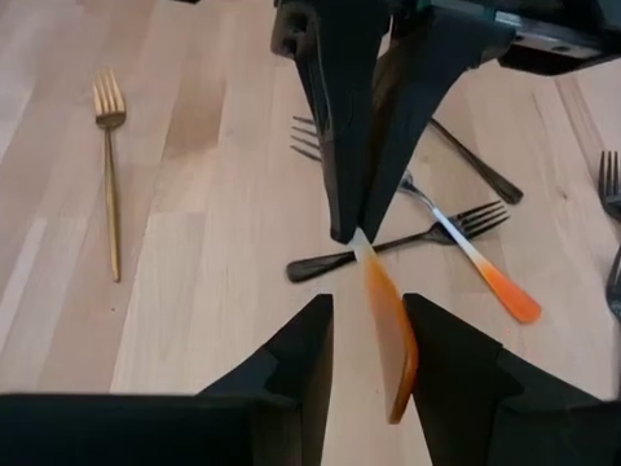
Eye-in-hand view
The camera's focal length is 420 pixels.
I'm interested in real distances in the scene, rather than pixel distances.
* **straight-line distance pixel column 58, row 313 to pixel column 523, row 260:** 347 millimetres.
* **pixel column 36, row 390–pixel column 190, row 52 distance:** 339 millimetres.
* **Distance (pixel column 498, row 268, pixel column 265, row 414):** 312 millimetres.
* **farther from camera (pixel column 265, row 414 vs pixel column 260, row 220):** Pixel column 260, row 220.
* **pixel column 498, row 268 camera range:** 312 millimetres.
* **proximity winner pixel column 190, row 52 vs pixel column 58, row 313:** Pixel column 58, row 313.
